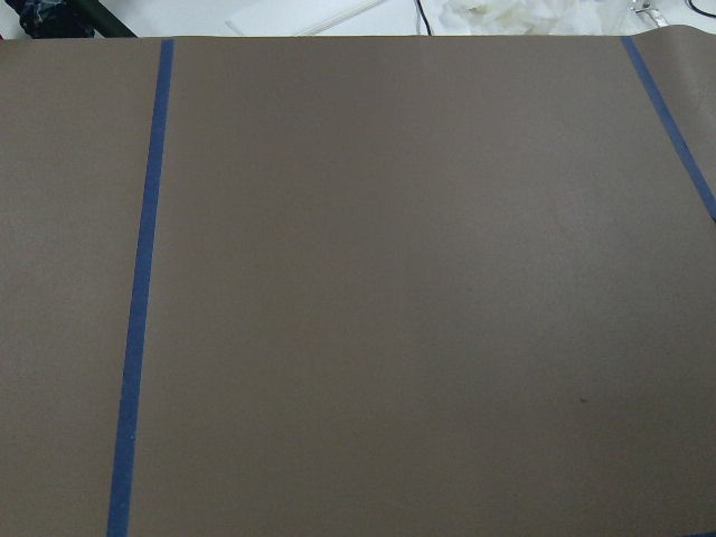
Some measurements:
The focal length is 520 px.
- how far the spot at pixel [195, 119] from the spot at pixel [187, 176]
In centimeters, please.
= 5.3
- What's the depth of the spot at pixel [187, 176] in this frame? In centimeters, please.
= 36.4
- Estimate, in the real 3D scene, the distance from the spot at pixel [396, 301] to the spot at pixel [57, 329]. In centimeters, please.
= 20.4
- Can you see whether the spot at pixel [574, 130] or the spot at pixel [27, 421] is farther from the camera?
= spot at pixel [574, 130]
- Which is closer to the camera if you compare the spot at pixel [195, 119] and the spot at pixel [248, 416]?
= spot at pixel [248, 416]
- Estimate, in the real 3D scene, the distance from the spot at pixel [574, 130] to the spot at pixel [248, 416]. In centimeters, please.
= 32.4
- Compute the depth of the spot at pixel [396, 301] in camera coordinates. In centimeters, please.
= 33.0
- From where this photo was taken, how far away is the spot at pixel [57, 329]? In centimeters, please.
= 30.6
